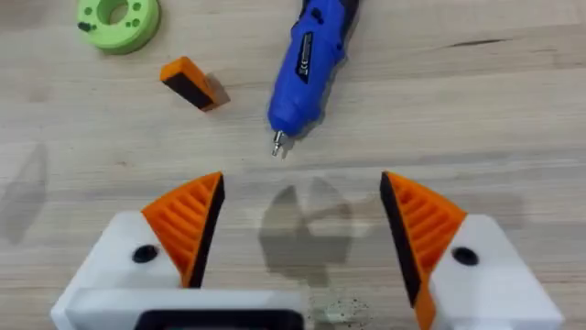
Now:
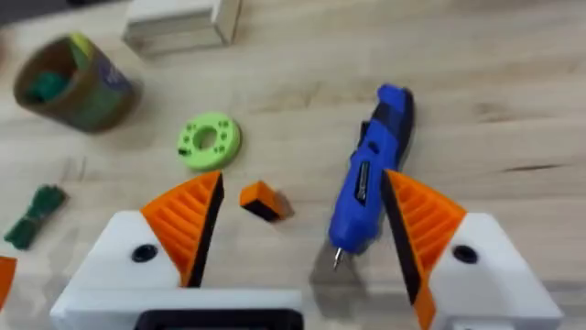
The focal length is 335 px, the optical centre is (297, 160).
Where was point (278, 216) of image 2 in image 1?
[211, 102]
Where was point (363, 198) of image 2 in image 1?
[305, 74]
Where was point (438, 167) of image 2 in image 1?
[385, 43]
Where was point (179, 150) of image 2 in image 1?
[80, 25]
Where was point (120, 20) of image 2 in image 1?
out of view
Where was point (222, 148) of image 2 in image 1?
[136, 22]
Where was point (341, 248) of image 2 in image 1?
[281, 131]
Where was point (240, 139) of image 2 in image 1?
[159, 11]
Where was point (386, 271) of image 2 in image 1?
[329, 155]
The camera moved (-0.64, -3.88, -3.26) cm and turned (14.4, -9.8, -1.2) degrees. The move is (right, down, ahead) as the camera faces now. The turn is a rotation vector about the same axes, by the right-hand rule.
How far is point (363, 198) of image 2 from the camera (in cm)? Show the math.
Same point in image 1: (305, 74)
Lens distortion: small
Corrected for the turn = (305, 74) rotated by (-14.4, 9.8, 1.2) degrees = (363, 160)
Parallax in y = 160 - 198 = -38 px
Pixels from centre = 160 - 160 = 0 px
Depth = (focal length · move down - pixels from centre · move ahead) / parallax = (335 · (-3.88) - 0 · (-3.26)) / (-38) = (-1299.8 - 0) / (-38) = -1299.8 / (-38) = 34.2 cm
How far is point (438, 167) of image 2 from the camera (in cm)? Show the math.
Same point in image 1: (385, 43)
Lens distortion: small
Corrected for the turn = (385, 43) rotated by (-14.4, 9.8, 1.2) degrees = (445, 130)
Parallax in y = 130 - 167 = -37 px
Pixels from centre = 130 - 160 = -30 px
Depth = (focal length · move down - pixels from centre · move ahead) / parallax = (335 · (-3.88) - (-30) · (-3.26)) / (-37) = (-1299.8 - 97.8) / (-37) = -1397.6 / (-37) = 37.8 cm
